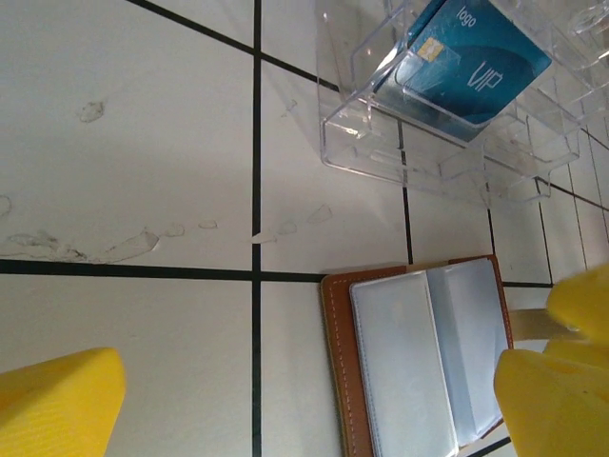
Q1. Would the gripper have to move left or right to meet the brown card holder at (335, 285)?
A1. right

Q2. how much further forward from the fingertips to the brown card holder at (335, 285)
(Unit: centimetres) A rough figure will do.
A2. 7 cm

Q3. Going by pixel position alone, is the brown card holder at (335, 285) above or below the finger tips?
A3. above

